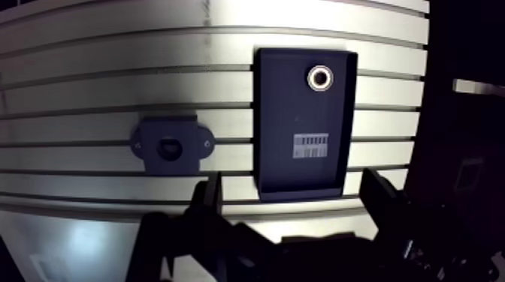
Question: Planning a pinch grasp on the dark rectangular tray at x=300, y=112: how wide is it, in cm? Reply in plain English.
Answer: The dark rectangular tray at x=300, y=112 is approximately 13.5 cm in width.

